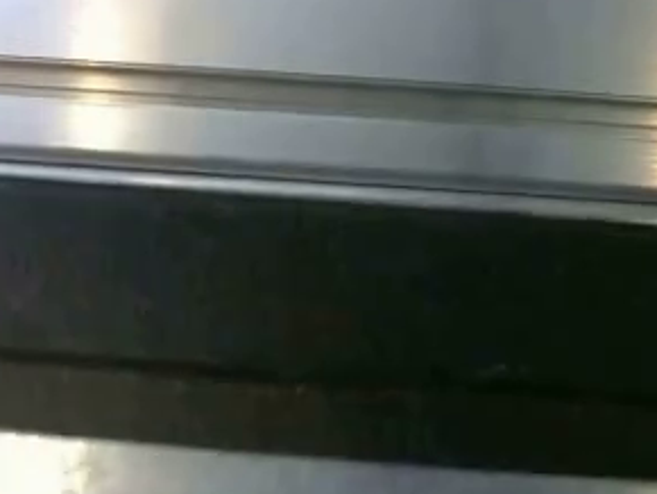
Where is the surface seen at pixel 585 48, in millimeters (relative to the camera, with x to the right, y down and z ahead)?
(64, -49, 222)

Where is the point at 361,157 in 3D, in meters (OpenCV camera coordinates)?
(0.008, -0.022, 0.223)

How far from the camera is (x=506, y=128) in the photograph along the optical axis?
22.4 cm

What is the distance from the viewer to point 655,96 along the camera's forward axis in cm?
22.2

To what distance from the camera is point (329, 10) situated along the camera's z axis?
0.222 m

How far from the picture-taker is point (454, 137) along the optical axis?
224mm

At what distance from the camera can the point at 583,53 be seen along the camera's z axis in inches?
8.73

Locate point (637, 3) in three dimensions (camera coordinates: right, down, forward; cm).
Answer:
(7.7, -6.1, 22.2)

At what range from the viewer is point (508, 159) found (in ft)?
0.731

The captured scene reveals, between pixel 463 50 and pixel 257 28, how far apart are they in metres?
0.052

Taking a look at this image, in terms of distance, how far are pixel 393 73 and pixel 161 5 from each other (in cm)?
6.0

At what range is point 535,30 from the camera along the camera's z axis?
22.2 cm

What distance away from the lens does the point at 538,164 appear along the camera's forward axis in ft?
0.732

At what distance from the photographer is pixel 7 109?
22.2cm
